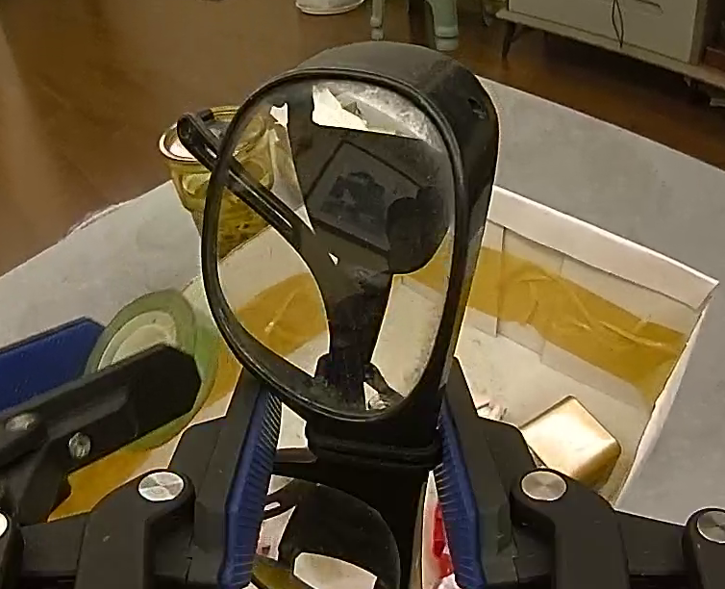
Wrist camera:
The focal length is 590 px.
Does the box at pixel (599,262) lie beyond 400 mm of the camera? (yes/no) no
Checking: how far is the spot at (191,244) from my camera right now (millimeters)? 517 mm
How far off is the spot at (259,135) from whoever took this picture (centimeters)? 10.1 cm
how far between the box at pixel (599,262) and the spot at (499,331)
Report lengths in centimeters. 11.6 cm
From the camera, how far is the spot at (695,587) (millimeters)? 61 mm
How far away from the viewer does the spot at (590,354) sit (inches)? 13.9 in
